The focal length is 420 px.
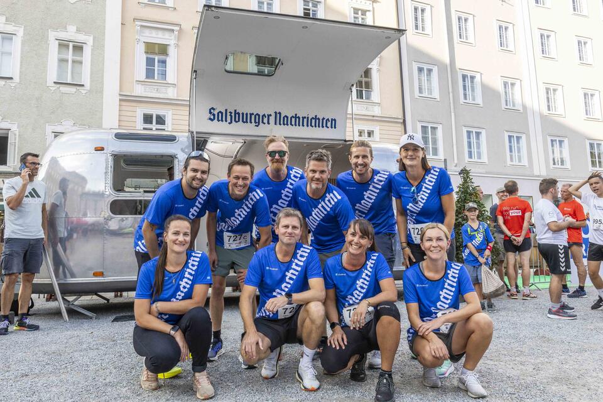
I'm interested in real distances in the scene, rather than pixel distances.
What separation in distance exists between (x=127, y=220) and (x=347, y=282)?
3716mm

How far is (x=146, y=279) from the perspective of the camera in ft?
10.00

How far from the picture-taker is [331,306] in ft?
10.6

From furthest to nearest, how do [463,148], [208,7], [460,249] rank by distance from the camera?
[463,148], [460,249], [208,7]

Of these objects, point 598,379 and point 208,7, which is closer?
point 598,379

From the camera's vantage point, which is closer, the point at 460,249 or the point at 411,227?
the point at 411,227

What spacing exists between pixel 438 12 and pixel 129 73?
14206 millimetres

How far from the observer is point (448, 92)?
1948 cm

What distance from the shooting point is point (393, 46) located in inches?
739

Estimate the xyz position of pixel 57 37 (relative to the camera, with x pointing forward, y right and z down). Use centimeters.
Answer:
(1407, -815, -546)

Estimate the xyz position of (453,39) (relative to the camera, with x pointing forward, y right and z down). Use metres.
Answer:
(20.11, 7.24, -7.72)

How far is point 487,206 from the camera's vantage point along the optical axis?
65.9 ft

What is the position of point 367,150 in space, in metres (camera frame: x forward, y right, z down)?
(3.87, 0.61, -0.46)

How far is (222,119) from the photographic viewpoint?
20.0 feet

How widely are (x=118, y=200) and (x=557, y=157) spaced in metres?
22.2

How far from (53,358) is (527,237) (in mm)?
7186

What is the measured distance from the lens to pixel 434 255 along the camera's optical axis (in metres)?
3.02

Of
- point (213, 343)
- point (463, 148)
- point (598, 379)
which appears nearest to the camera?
point (598, 379)

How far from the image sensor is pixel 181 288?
122 inches

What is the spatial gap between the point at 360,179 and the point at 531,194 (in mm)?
19472

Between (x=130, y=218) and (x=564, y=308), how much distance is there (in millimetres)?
5844

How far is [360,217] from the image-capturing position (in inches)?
163

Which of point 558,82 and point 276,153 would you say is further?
point 558,82
